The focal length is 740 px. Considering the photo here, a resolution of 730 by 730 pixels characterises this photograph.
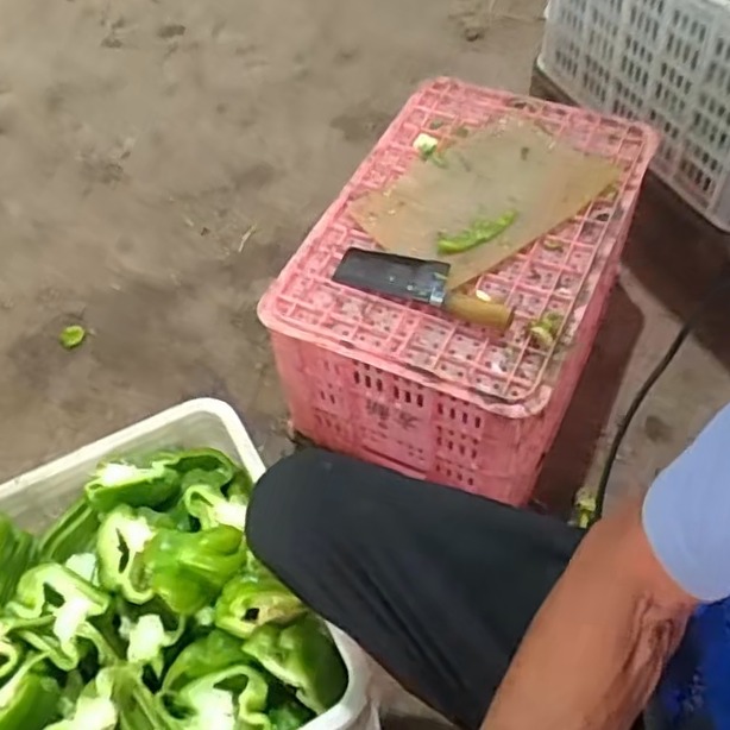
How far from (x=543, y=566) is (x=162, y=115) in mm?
1323

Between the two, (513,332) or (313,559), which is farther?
(513,332)

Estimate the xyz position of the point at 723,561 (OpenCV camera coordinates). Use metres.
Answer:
(0.162, 0.089, 0.336)

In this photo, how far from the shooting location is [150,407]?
1.17 meters

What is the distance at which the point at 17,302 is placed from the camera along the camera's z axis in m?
1.32

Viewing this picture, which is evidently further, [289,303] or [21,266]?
[21,266]

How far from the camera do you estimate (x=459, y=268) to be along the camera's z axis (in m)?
0.87

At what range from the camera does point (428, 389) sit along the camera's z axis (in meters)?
0.80

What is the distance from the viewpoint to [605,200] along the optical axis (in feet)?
2.98

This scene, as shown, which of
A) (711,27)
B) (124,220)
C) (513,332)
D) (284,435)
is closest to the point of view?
(513,332)

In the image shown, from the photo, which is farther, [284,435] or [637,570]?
[284,435]

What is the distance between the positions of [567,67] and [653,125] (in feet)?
0.90

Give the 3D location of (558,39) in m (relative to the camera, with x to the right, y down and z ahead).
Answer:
(0.311, -0.524, 1.194)

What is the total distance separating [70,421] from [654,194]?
96.8 cm

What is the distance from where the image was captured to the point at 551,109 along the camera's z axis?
1.04 meters

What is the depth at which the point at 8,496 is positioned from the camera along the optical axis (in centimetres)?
72.6

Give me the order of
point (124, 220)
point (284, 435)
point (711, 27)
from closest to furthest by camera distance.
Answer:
point (711, 27)
point (284, 435)
point (124, 220)

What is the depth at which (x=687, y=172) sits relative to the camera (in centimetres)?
102.8

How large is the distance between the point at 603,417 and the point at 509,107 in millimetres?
461

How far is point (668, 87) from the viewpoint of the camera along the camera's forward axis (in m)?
1.01

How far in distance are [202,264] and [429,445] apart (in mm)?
629

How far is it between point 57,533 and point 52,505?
0.122 ft

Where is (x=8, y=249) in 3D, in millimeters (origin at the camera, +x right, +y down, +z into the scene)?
(-642, -209, 1336)
